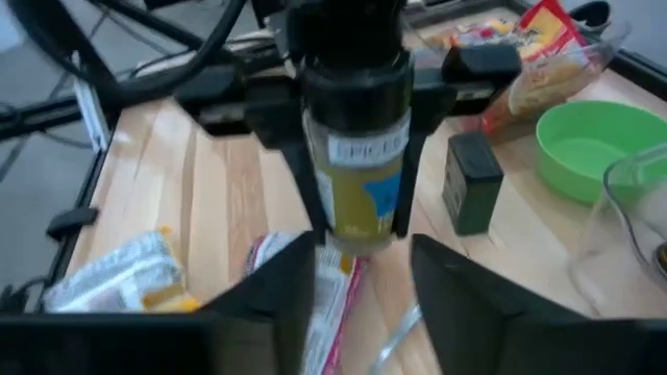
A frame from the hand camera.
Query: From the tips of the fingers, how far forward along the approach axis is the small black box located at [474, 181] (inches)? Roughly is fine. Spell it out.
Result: six inches
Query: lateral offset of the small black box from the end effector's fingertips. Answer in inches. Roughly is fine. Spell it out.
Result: right by four inches
